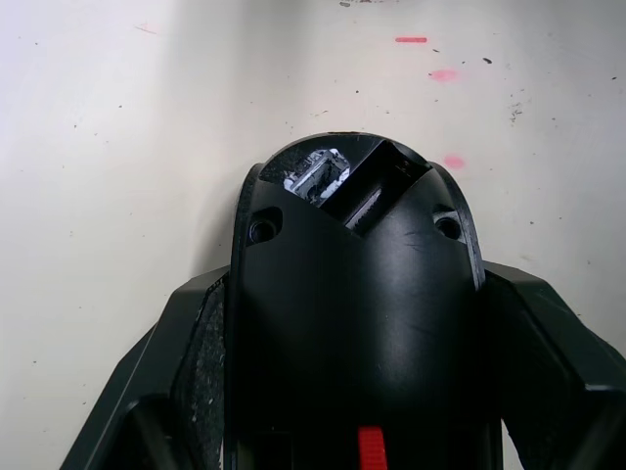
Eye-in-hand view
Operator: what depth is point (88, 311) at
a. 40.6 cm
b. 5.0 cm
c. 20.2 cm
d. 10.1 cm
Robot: d
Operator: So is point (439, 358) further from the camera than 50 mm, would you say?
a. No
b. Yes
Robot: b
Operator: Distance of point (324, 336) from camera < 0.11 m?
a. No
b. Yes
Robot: b
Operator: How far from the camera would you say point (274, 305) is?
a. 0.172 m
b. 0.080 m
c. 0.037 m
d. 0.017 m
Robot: b
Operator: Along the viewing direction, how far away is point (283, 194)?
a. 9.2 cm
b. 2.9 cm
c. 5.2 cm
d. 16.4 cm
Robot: a
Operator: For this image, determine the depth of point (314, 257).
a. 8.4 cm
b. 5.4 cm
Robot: a
